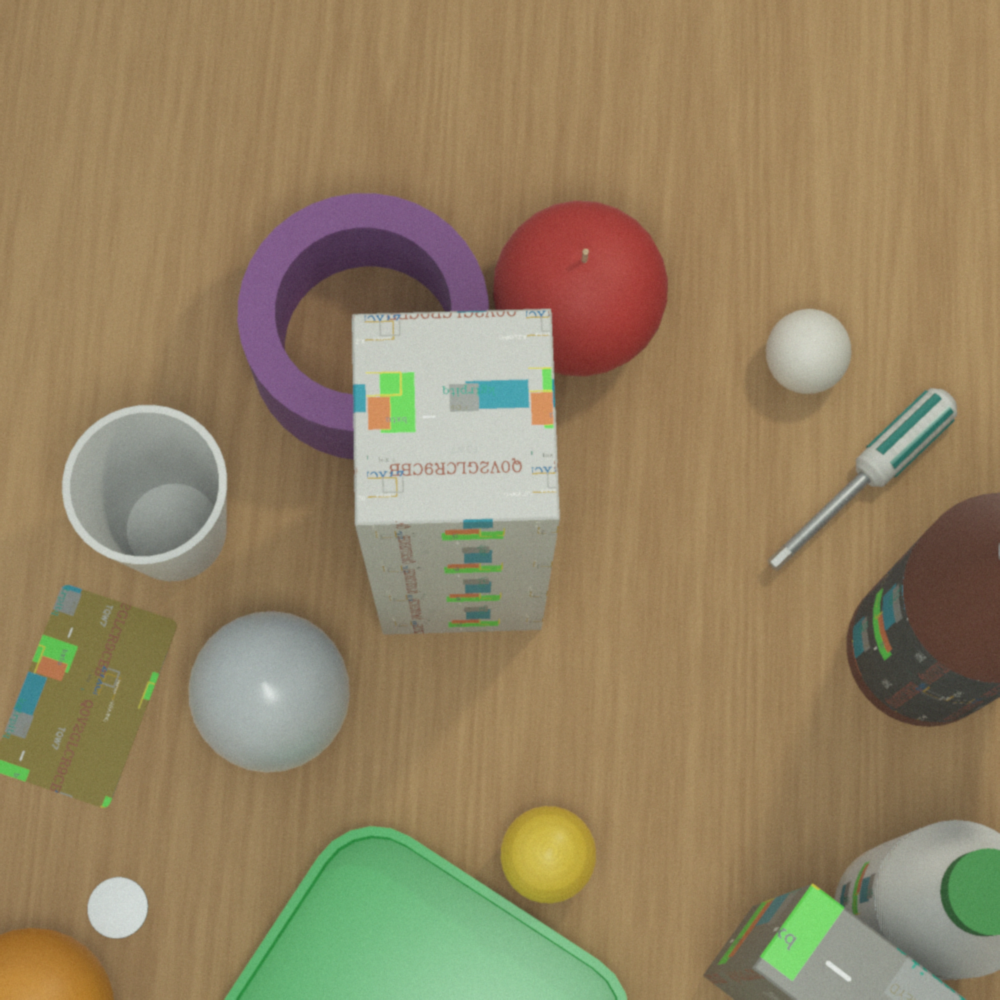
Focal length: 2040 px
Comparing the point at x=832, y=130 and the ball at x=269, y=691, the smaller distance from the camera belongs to the ball at x=269, y=691.
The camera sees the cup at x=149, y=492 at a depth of 90.0 centimeters.
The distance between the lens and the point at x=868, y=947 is 70.1 centimeters.
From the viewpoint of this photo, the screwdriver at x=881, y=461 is 89.3 centimeters away.
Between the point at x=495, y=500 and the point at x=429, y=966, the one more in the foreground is the point at x=495, y=500.
